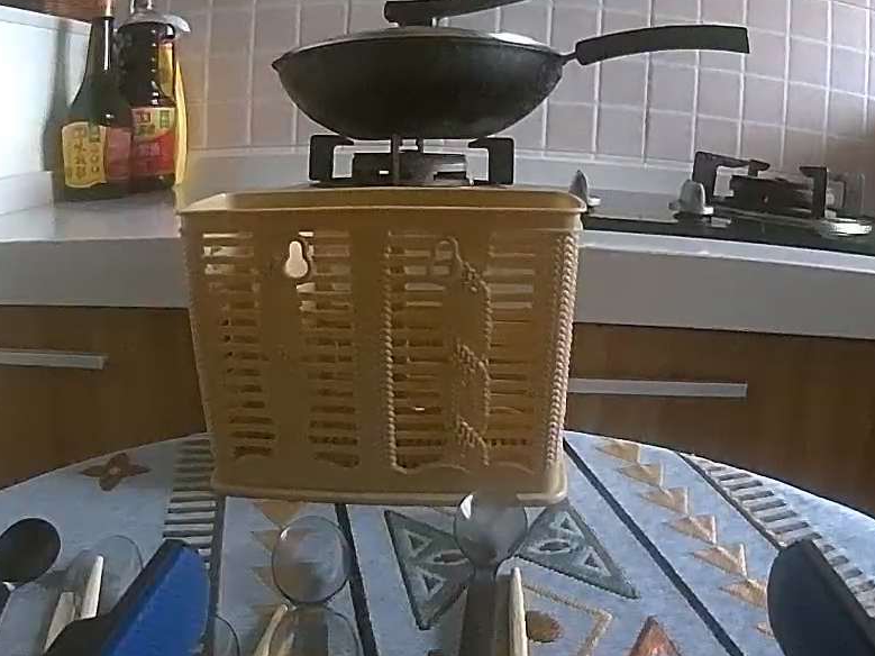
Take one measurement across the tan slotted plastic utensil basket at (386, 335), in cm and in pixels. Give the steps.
Physical size ≈ 17.6 cm
Opposite edges: (196, 345), (570, 345)
Apparent size = 570 - 196 = 374 px
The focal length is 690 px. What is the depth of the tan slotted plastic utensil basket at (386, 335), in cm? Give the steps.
Distance = focal length × physical size / apparent size = 690 × 17.6 / 374 = 32.5 cm
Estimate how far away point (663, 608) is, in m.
0.263
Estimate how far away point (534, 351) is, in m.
0.310
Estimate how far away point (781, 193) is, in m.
0.687
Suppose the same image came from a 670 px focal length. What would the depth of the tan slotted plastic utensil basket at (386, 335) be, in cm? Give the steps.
Distance = focal length × physical size / apparent size = 670 × 17.6 / 374 = 31.5 cm
